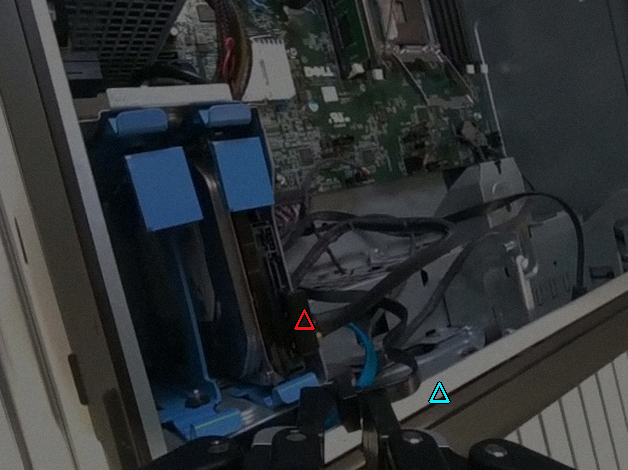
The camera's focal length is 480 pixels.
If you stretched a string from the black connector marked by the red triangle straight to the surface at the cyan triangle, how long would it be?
Measured point to point, the black connector marked by the red triangle and the surface at the cyan triangle are 6.8 centimeters apart.
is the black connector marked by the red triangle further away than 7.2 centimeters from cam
yes
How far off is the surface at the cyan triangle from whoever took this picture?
The image puts the surface at the cyan triangle at a depth of 19.6 centimeters.
